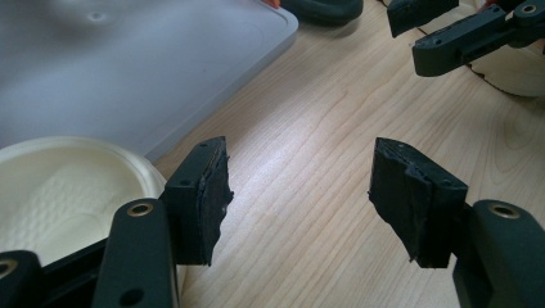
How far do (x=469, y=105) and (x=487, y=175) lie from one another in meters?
0.070

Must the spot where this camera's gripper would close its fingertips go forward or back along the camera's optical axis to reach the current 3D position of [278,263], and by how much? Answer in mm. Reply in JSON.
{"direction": "forward", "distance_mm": 45}

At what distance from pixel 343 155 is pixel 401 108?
0.252 feet

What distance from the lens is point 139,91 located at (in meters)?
0.193

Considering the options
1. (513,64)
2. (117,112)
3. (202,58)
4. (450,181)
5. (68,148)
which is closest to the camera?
(450,181)

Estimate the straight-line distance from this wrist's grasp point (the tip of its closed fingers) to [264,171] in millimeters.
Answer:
75

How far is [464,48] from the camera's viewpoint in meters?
0.143

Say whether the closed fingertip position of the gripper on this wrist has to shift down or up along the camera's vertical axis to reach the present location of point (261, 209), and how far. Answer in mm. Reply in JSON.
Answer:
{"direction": "down", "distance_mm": 32}

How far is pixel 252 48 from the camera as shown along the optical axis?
229 mm

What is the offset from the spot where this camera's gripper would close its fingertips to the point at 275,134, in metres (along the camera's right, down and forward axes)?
(-0.008, -0.016, 0.089)

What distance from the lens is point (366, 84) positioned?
0.242 m

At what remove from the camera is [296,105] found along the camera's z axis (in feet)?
0.713

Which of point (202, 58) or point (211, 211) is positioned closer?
point (211, 211)

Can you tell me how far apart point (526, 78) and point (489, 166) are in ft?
0.329

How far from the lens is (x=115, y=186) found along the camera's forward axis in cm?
11.7

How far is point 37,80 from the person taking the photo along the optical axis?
0.186m

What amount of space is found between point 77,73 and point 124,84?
0.108 feet

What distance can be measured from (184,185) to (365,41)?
0.257 m

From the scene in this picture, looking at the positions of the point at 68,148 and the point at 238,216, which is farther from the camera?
the point at 238,216

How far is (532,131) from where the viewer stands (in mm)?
240

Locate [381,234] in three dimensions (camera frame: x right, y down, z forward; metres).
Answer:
(0.068, 0.050, 0.174)

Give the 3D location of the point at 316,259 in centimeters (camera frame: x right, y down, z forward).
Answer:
(2.5, 6.1, 16.1)

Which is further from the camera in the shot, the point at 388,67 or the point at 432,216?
the point at 388,67

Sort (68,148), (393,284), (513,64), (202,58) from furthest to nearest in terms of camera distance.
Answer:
(513,64)
(202,58)
(393,284)
(68,148)

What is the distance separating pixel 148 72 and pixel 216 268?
146 millimetres

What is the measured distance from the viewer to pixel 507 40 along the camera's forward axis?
139mm

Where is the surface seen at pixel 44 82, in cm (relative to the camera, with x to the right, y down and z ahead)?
(-15.3, -4.8, 18.6)
